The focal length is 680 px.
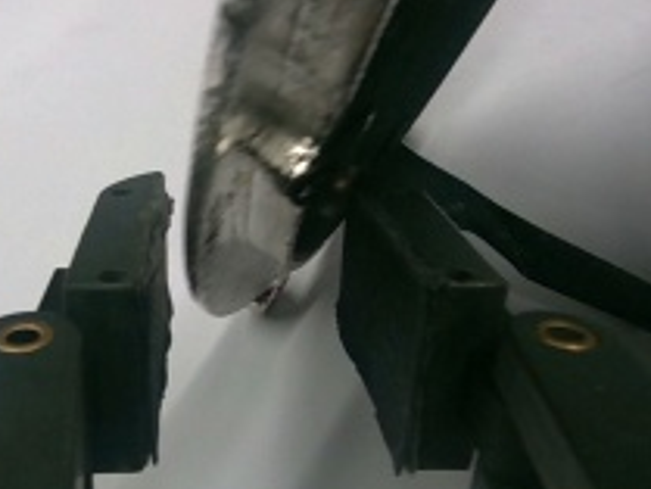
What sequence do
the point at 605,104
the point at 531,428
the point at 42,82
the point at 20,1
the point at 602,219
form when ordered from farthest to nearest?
the point at 20,1, the point at 42,82, the point at 605,104, the point at 602,219, the point at 531,428

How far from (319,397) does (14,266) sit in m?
0.095

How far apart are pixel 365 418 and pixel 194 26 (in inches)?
6.23

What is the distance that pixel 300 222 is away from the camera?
0.097 metres

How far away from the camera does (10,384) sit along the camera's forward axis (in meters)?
0.064

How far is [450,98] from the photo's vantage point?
0.639ft

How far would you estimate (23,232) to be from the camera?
0.184m

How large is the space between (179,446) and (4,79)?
0.167 metres

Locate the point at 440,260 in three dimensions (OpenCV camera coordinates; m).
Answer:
(0.014, 0.002, 0.086)

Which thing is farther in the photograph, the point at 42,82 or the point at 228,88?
the point at 42,82

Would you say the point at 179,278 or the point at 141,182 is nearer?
the point at 141,182

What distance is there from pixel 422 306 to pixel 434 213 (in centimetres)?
2.0

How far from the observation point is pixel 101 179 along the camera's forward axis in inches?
7.64

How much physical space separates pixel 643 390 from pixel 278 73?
5.0 cm

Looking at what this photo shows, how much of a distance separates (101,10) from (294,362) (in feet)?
0.580

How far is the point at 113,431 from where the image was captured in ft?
0.263

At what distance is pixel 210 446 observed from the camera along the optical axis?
138 millimetres

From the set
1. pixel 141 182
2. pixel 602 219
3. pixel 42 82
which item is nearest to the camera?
pixel 141 182

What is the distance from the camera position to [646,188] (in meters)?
0.167

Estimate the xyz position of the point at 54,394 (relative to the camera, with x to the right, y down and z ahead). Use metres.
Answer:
(-0.027, 0.015, 0.063)

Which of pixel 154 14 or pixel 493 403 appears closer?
pixel 493 403

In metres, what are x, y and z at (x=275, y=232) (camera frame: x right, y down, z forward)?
(-0.007, -0.002, 0.095)

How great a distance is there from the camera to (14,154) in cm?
20.7
